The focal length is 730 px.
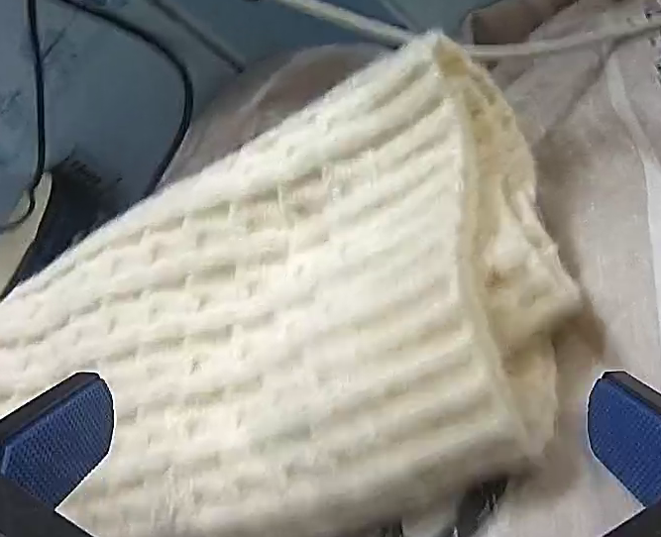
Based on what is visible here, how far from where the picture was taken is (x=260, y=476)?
0.573ft

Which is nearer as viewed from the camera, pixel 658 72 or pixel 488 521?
pixel 488 521

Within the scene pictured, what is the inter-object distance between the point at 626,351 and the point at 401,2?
0.504ft

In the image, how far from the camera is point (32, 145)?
441 mm

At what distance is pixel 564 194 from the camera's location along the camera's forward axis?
0.617 feet

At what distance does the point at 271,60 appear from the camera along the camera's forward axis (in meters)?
0.301

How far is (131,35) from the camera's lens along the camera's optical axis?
1.010 ft

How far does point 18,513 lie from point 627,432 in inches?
3.53

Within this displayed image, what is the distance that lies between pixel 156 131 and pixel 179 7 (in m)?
0.092

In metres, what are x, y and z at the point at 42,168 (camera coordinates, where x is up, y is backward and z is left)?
(0.062, -0.452, 0.188)

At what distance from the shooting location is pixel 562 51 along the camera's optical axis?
21.1 cm

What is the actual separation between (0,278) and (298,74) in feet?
0.869

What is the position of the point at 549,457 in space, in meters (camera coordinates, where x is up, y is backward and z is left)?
(-0.041, -0.151, -0.047)

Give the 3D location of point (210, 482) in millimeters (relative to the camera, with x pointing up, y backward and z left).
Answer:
(-55, -184, 31)

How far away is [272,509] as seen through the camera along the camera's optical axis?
17.0 cm

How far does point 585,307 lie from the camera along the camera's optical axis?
6.48 inches

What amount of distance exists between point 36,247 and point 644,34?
36.1 centimetres

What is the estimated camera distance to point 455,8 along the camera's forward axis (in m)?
0.245

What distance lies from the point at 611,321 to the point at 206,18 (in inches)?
8.55
